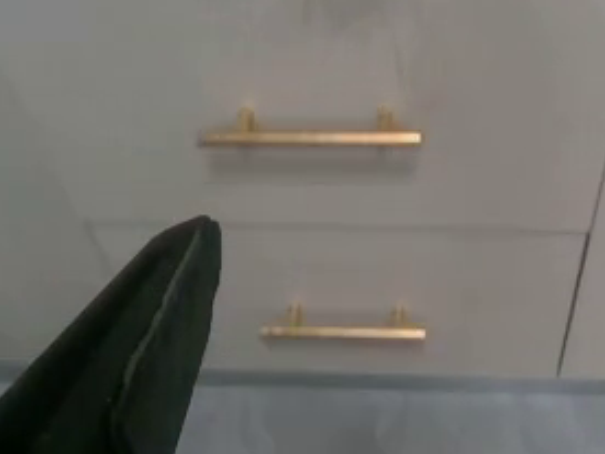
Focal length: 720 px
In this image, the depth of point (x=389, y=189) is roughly 59.1 cm.
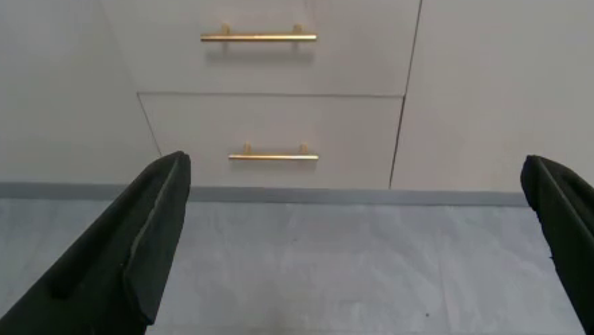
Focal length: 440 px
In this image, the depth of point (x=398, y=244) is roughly 90.4 cm.
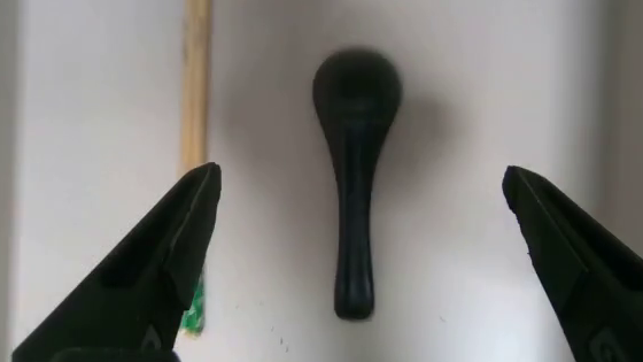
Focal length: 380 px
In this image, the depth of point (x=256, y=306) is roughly 21.1 cm.
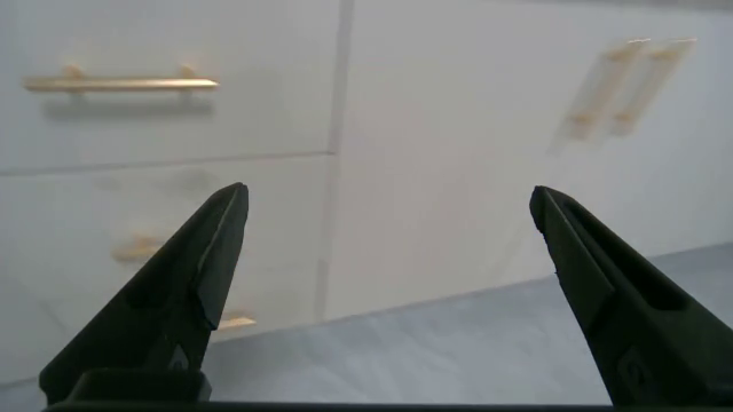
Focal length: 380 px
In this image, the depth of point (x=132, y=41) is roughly 36.9 cm.
